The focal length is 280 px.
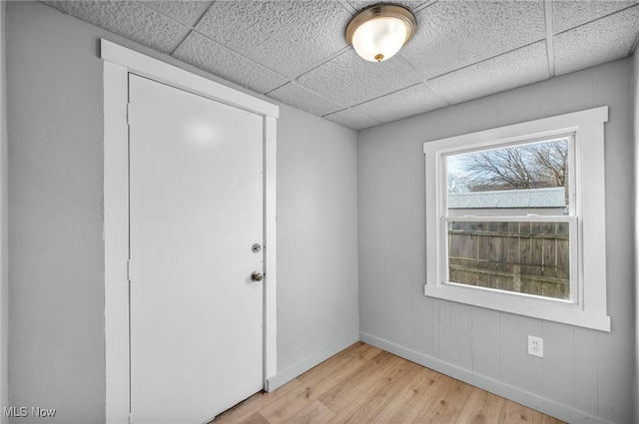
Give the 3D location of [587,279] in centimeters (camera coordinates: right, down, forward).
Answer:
(167, 42, 174)

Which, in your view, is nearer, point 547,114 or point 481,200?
point 547,114

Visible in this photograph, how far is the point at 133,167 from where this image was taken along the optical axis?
1466 mm

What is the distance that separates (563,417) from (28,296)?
119 inches

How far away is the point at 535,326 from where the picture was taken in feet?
6.34

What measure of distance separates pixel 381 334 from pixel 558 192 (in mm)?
1894

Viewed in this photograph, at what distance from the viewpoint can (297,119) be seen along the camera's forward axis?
92.7 inches

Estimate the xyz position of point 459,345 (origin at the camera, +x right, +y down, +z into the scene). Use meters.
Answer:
(1.14, 1.08, 2.26)

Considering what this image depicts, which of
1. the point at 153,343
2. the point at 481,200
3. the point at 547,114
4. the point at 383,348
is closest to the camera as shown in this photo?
the point at 153,343

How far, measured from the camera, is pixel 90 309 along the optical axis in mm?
1335

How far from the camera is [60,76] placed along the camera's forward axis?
4.16ft

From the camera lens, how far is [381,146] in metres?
2.75

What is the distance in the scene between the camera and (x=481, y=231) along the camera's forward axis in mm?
2242

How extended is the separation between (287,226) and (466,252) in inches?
59.0

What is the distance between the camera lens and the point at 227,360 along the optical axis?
1866 mm

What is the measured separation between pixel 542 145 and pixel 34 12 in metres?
2.93

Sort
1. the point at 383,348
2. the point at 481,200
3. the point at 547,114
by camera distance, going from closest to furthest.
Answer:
the point at 547,114, the point at 481,200, the point at 383,348

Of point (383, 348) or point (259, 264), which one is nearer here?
point (259, 264)

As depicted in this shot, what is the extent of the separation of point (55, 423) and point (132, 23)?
1855mm

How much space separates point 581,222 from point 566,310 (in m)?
0.57

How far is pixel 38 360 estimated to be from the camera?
121 centimetres

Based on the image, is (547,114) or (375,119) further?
(375,119)

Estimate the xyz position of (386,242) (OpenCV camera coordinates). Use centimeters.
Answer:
(66, 30, 272)
